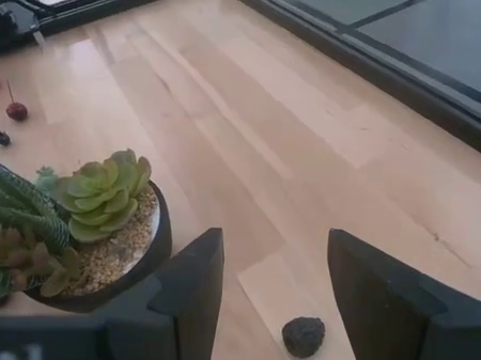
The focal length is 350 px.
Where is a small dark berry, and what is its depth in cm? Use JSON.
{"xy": [304, 335], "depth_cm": 21.0}
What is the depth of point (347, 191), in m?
0.294
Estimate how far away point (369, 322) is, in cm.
7.9
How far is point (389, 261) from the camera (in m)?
0.080
